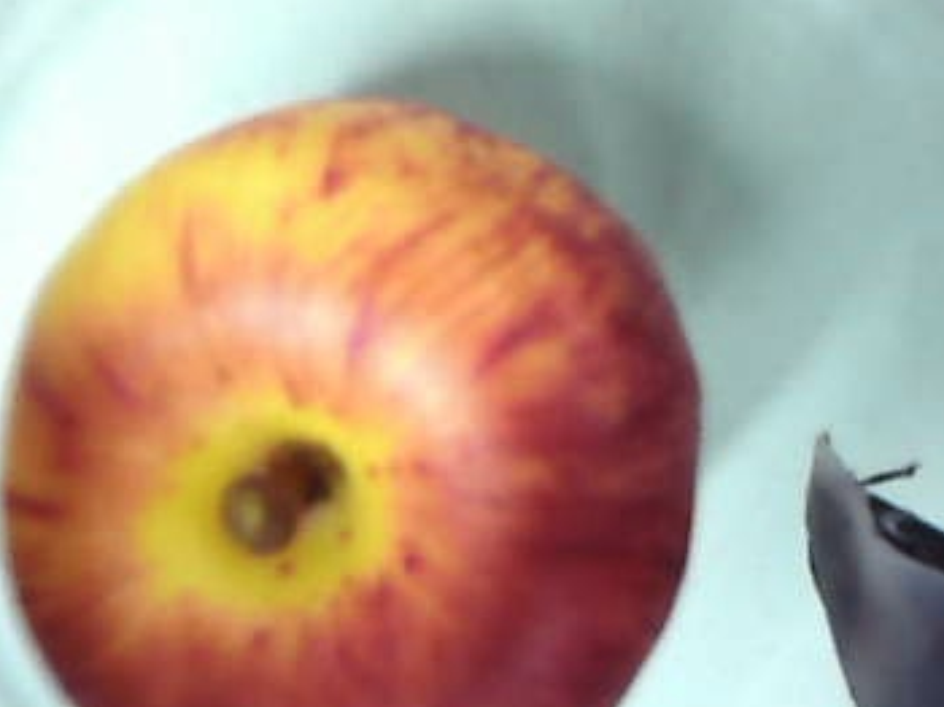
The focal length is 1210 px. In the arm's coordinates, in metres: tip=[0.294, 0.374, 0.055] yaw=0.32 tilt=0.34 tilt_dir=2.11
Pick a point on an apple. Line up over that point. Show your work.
Apple: pixel (357, 433)
Going straight down, the gripper lands at: (403, 503)
Gap right in the image ≈ -0.002 m
Gap up in the image ≈ 0.013 m
Image right, in the arm's axes = (cos(yaw), sin(yaw)) = (cos(0.32), sin(0.32)) = (0.949, 0.315)
Image up, in the arm's axes = (-sin(yaw), cos(yaw)) = (-0.315, 0.949)
Move = gap right * image right + gap up * image up = -0.002 * (0.949, 0.315) + 0.013 * (-0.315, 0.949) = (-0.006, 0.012) m
Target = tip + move = (0.294, 0.374) + (-0.006, 0.012) = (0.288, 0.386) m
Distance to move = sqrt((-0.006)^2 + 0.012^2) = 0.013 m
Lined up already (within 0.02 m)? 0.013 < 0.02, so yes
